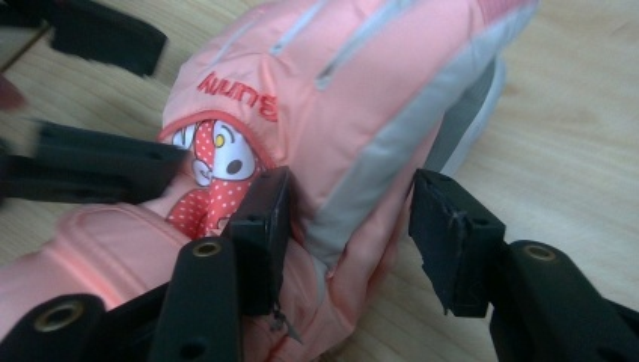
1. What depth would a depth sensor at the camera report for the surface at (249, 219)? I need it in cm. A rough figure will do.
7 cm
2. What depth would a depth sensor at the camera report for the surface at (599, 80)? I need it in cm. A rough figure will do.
16 cm
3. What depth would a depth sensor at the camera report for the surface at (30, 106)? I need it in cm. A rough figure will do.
19 cm
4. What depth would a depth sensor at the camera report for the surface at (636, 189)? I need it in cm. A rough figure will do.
14 cm
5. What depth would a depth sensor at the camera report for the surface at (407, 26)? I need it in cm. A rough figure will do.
7 cm
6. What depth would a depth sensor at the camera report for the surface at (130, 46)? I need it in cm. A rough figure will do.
15 cm
